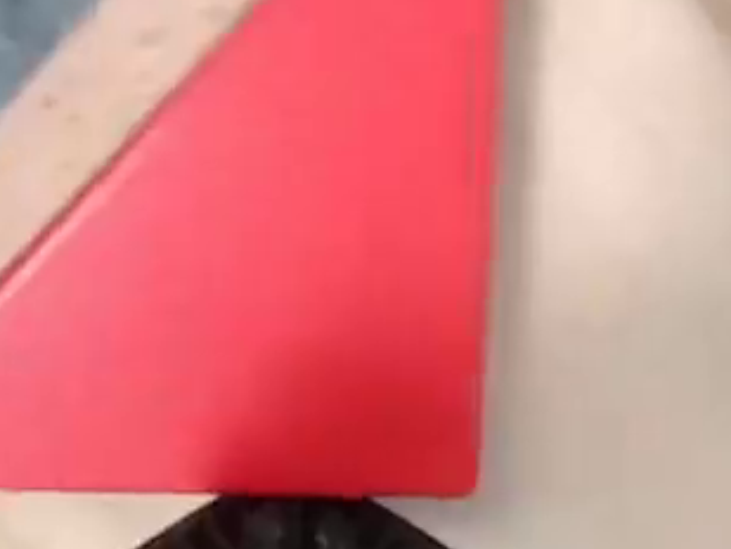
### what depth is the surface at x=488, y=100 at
11.4 cm

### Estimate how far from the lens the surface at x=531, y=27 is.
11.7 cm

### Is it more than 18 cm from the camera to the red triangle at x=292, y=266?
no

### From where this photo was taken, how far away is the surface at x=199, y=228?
11.9 cm

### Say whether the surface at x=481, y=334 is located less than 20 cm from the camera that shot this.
yes

